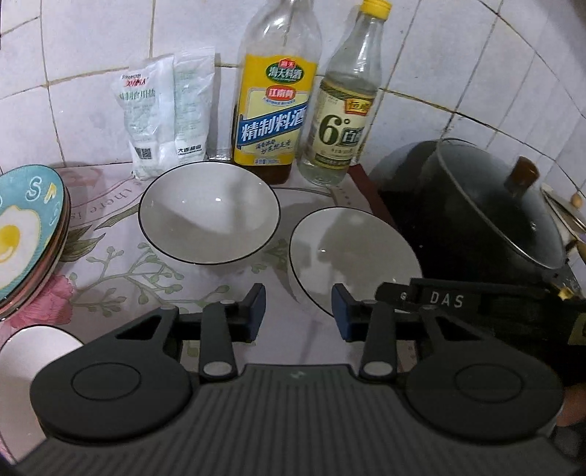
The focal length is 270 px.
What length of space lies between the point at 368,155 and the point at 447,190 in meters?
0.174

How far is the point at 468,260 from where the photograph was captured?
256 mm

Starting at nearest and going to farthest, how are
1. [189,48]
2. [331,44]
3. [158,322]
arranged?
[158,322]
[189,48]
[331,44]

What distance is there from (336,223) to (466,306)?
15.7cm

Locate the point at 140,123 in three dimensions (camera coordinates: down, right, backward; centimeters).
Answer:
(-11.1, -16.7, -24.5)

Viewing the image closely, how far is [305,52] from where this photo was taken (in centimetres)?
22.7

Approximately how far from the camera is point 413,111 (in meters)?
0.368

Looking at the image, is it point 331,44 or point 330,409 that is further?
point 331,44

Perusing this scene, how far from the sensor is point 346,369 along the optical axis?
0.195 feet

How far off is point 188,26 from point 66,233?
244 mm

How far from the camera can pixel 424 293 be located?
12.9 cm

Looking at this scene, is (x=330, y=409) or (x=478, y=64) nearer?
(x=330, y=409)

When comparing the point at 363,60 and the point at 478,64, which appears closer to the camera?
the point at 363,60

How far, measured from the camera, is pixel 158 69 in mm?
225

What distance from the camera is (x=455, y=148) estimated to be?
1.030 feet

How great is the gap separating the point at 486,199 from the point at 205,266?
28.6cm

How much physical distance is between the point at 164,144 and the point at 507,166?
0.459 meters

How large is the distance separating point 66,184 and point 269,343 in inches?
12.80

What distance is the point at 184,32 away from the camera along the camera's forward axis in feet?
0.723

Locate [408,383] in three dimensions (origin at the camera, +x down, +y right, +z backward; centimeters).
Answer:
(3.6, 2.6, -5.2)

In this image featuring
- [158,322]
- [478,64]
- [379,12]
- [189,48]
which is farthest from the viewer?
[478,64]

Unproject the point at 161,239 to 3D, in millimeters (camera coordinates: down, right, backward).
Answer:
(10, -111, -207)

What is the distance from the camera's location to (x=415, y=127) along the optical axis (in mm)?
392
